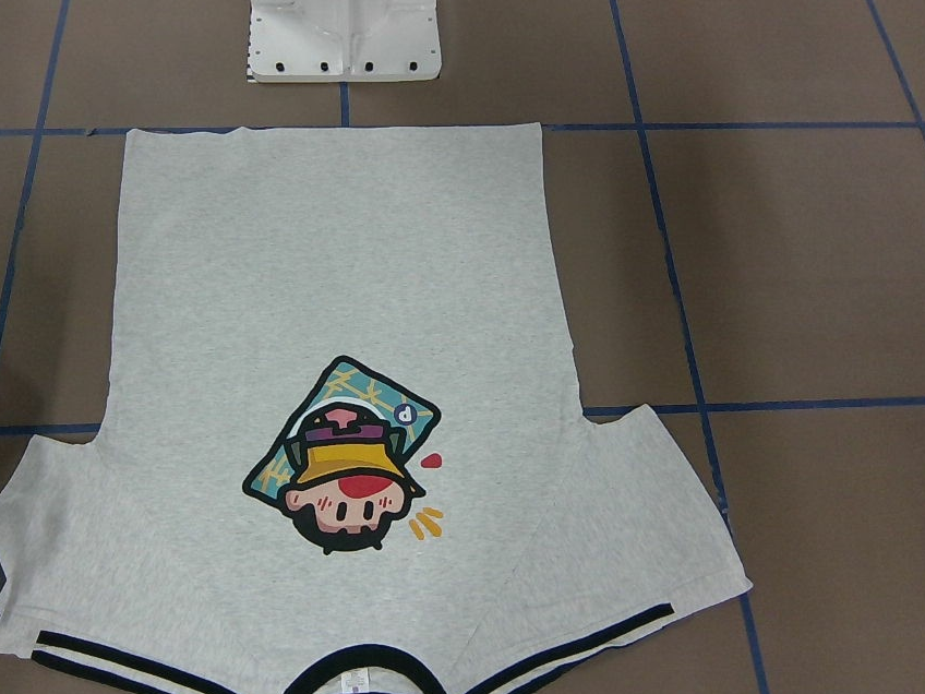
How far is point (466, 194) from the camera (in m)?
0.962
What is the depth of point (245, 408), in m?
0.822
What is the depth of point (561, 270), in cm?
92.2
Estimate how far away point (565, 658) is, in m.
0.735
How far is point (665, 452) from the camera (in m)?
0.830
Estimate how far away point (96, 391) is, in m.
0.838
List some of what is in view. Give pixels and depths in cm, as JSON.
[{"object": "grey cartoon print t-shirt", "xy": [344, 449], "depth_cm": 81.6}]
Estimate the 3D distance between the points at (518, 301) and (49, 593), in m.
0.591
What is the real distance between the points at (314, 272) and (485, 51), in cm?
42.6
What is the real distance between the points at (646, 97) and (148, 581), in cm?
87.8
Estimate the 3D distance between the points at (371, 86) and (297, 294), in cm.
32.9
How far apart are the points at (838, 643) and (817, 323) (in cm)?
36.4
